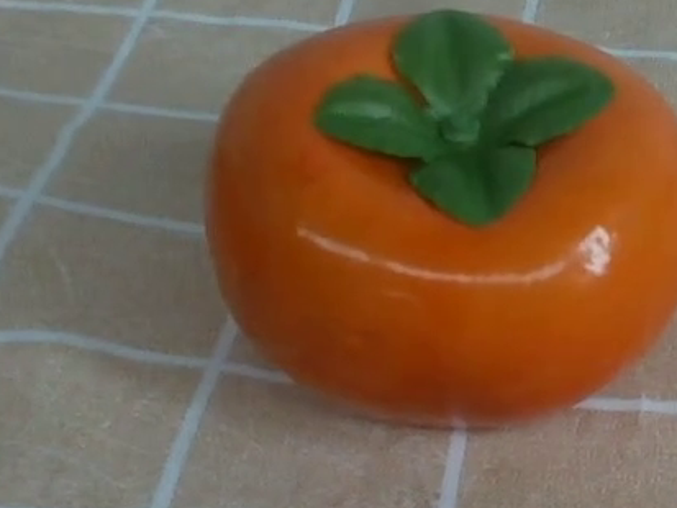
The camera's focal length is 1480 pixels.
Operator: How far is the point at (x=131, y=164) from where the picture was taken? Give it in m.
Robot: approximately 0.341 m
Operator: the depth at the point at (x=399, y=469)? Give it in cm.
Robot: approximately 27.1 cm
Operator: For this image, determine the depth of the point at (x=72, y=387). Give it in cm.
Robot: approximately 29.2 cm
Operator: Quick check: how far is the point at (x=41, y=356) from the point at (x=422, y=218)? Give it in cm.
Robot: approximately 9.2 cm
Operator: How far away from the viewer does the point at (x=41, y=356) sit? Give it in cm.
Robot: approximately 29.8 cm
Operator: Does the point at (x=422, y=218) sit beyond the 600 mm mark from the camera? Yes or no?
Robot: no
